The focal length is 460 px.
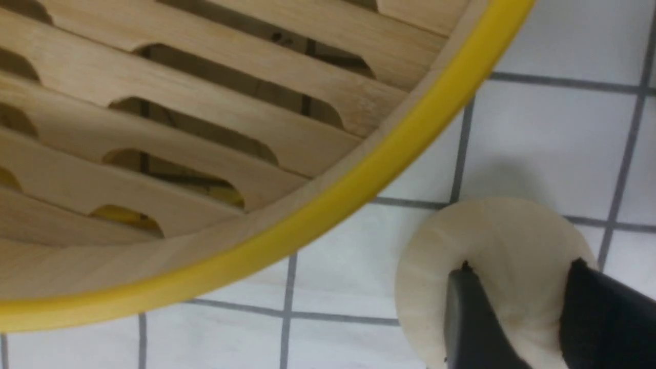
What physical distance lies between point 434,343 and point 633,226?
7.9 centimetres

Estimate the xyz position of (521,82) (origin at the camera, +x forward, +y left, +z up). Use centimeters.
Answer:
(14.6, -5.8, 3.5)

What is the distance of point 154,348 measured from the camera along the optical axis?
17.3 cm

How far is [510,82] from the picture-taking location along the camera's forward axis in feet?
0.48

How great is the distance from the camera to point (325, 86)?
10.6 centimetres

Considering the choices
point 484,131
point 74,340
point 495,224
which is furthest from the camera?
point 74,340

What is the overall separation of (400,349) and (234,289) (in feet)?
0.21

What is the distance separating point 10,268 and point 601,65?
6.74 inches

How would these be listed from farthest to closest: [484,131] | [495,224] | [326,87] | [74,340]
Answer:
[74,340] → [484,131] → [495,224] → [326,87]

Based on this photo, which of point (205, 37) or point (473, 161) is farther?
point (473, 161)

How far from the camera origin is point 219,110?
11.1 cm

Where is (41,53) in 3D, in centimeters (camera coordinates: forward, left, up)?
(11.3, 7.2, 3.4)

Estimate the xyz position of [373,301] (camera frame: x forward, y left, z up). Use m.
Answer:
(0.164, -0.013, -0.038)

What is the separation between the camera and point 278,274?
16.4 cm

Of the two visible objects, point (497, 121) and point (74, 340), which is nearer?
point (497, 121)

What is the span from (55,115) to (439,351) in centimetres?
12.0

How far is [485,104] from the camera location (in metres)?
0.15

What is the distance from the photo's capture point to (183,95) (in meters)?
0.11

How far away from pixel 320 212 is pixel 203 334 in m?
0.11

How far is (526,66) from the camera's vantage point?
145mm

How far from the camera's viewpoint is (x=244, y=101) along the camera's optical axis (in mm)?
110

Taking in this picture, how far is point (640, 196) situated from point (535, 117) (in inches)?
1.72

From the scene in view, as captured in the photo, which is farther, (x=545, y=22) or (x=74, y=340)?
(x=74, y=340)
